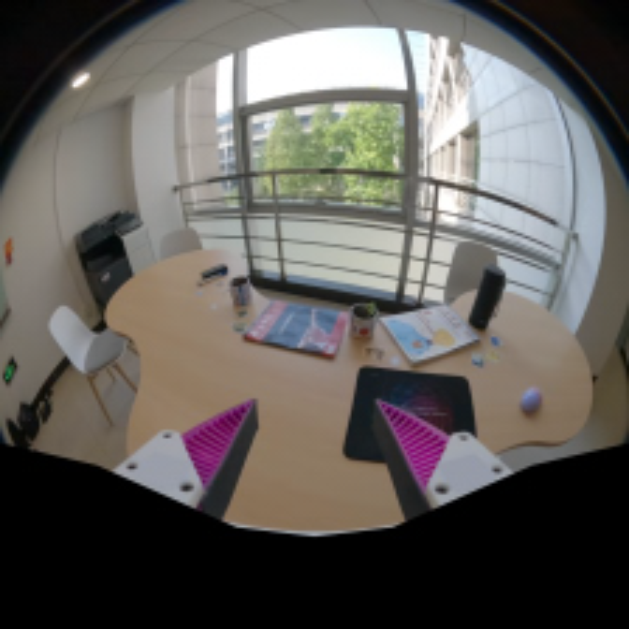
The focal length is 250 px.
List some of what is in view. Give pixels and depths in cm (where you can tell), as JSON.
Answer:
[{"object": "dark mouse mat", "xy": [369, 425]}, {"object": "wooden desk", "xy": [268, 380], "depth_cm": 58.1}, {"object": "dark cup", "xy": [363, 324], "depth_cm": 64.5}, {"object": "small pale mouse", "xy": [526, 402]}]

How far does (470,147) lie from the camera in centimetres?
124.7

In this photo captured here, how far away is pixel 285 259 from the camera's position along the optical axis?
228.0cm

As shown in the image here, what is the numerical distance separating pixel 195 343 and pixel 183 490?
0.71 meters

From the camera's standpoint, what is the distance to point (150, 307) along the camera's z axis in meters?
0.88

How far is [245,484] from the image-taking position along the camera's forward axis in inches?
14.41

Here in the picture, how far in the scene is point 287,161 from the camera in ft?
5.82

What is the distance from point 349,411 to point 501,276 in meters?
0.60

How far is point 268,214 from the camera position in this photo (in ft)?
6.93

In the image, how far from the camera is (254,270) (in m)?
2.56

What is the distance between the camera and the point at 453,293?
1.32 m

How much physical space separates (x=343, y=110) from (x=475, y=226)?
1329 mm

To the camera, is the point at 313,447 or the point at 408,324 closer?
the point at 313,447

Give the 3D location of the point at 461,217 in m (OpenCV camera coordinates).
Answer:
(1.053, -0.689, 1.430)

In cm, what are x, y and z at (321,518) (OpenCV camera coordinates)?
(1.2, 35.6, 31.3)

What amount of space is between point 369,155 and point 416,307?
1.30 metres

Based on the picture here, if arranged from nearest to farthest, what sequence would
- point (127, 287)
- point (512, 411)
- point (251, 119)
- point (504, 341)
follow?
point (512, 411) < point (504, 341) < point (127, 287) < point (251, 119)

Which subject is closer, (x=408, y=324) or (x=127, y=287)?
(x=408, y=324)
